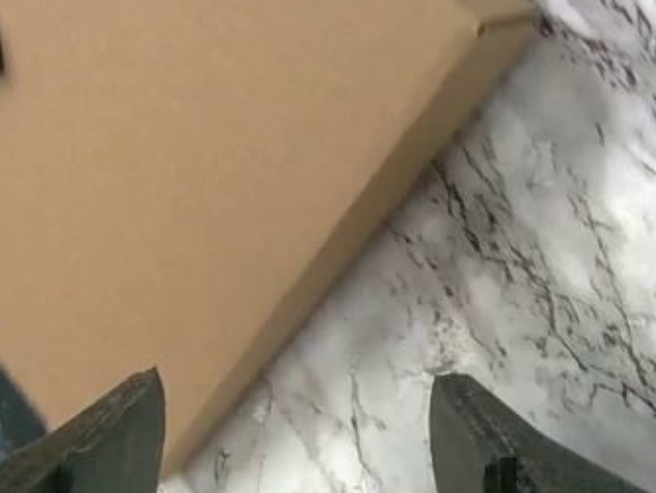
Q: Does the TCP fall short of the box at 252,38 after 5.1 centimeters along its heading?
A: yes
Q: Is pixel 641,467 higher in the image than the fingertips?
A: no
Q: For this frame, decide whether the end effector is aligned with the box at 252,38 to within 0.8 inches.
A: no
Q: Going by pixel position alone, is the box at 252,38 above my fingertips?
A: yes
